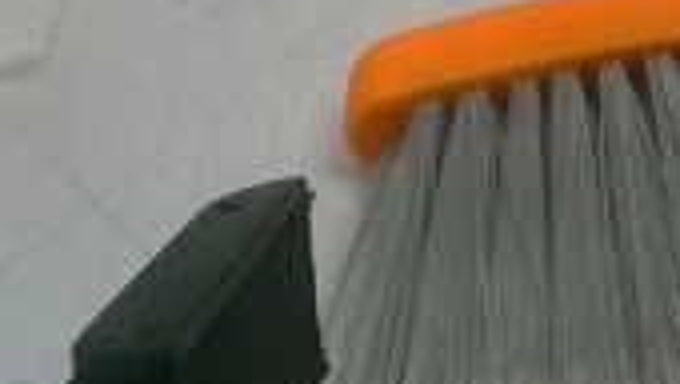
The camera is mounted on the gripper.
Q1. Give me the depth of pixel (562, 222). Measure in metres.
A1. 0.127 metres.

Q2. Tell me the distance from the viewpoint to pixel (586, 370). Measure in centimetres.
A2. 11.6 centimetres.

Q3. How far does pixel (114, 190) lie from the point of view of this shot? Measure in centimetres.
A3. 16.1 centimetres.

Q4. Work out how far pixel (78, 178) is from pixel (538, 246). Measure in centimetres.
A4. 8.3 centimetres.

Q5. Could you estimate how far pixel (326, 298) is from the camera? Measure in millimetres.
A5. 141 millimetres.

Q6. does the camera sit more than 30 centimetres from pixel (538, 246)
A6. No.

